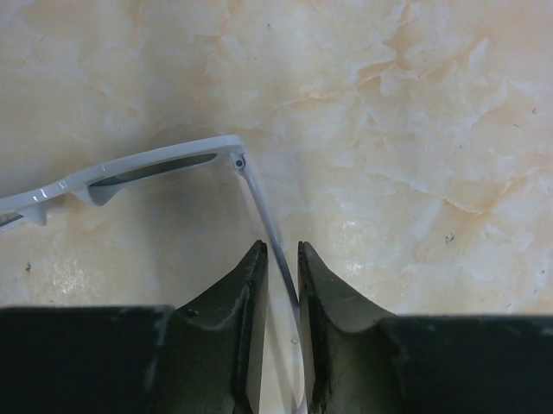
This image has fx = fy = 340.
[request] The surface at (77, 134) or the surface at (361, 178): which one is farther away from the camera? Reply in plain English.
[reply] The surface at (361, 178) is deeper.
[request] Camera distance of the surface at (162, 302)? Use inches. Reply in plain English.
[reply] 6.3 inches from the camera.
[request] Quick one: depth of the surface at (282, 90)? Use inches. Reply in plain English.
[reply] Close to 6.5 inches.
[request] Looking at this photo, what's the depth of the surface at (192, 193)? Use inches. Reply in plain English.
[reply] 6.3 inches.
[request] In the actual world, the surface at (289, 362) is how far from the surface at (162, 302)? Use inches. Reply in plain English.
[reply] Roughly 2.8 inches.
